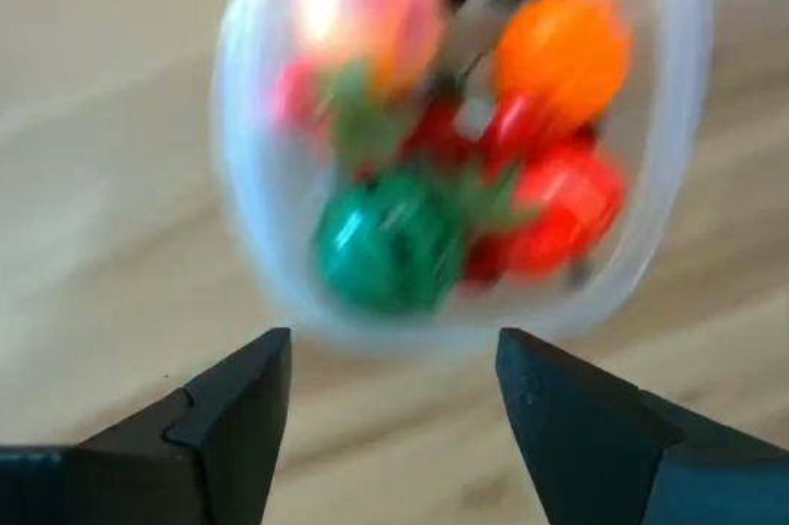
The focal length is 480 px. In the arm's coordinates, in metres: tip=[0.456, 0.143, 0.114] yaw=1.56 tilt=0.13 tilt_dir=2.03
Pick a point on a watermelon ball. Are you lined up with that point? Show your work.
Watermelon ball: at (391, 226)
Where the gripper would land: (372, 280)
Offset right in the image ≈ 0.006 m
Offset up in the image ≈ 0.018 m
Image right, in the arm's axes = (cos(yaw), sin(yaw)) = (cos(1.56), sin(1.56)) = (0.011, 1.000)
Image up, in the arm's axes = (-sin(yaw), cos(yaw)) = (-1.000, 0.011)
Move = offset right × image right + offset up × image up = 0.006 × (0.011, 1.000) + 0.018 × (-1.000, 0.011) = (-0.018, 0.006) m
Target = tip + move = (0.456, 0.143) + (-0.018, 0.006) = (0.438, 0.149) m
Length of the move = √((-0.018)² + 0.006²) = 0.019 m
Lined up (within 0.02 m)? 0.019 < 0.02, so yes
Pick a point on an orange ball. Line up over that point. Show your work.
Orange ball: at (565, 44)
Where the gripper would land: (372, 280)
Offset right in the image ≈ 0.069 m
Offset up in the image ≈ 0.078 m
Image right, in the arm's axes = (cos(yaw), sin(yaw)) = (cos(1.56), sin(1.56)) = (0.011, 1.000)
Image up, in the arm's axes = (-sin(yaw), cos(yaw)) = (-1.000, 0.011)
Move = offset right × image right + offset up × image up = 0.069 × (0.011, 1.000) + 0.078 × (-1.000, 0.011) = (-0.077, 0.070) m
Target = tip + move = (0.456, 0.143) + (-0.077, 0.070) = (0.379, 0.213) m
Length of the move = √((-0.077)² + 0.070²) = 0.104 m
Already lined up (within 0.02 m)? 0.104 ≥ 0.02, so no
